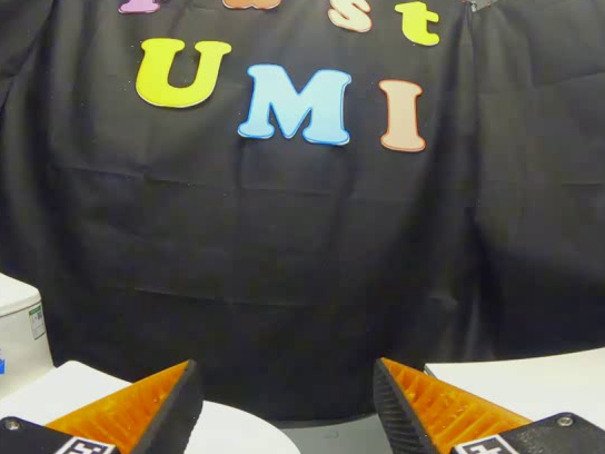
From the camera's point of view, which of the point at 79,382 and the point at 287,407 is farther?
the point at 287,407

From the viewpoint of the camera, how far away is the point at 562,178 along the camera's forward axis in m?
0.881

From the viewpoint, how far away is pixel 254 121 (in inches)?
43.85

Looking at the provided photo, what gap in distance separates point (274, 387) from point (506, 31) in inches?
70.76

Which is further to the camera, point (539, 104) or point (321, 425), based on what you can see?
point (321, 425)

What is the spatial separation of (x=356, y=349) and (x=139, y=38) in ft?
4.889

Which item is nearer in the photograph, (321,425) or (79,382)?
(79,382)

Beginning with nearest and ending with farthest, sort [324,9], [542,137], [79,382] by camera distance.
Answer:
[79,382]
[542,137]
[324,9]

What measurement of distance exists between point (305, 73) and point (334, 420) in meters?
1.453

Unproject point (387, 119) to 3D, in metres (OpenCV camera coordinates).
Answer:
(0.297, -0.423, 1.189)

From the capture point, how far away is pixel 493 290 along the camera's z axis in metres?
1.081

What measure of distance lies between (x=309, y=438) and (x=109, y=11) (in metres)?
1.935

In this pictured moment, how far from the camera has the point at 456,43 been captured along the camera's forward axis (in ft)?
3.985

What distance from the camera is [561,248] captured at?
85.1 cm

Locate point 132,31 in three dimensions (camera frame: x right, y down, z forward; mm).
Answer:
(-603, -794, 1021)

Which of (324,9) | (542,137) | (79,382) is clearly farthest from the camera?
(324,9)

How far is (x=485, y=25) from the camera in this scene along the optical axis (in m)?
1.152

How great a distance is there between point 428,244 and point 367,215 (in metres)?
0.264

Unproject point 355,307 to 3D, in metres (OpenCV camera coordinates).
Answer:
(0.181, 0.317, 1.210)

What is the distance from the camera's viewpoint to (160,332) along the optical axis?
1.102 meters

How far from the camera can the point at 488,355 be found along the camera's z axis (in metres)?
1.051

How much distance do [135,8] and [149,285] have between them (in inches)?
45.55

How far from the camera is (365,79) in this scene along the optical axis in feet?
3.841
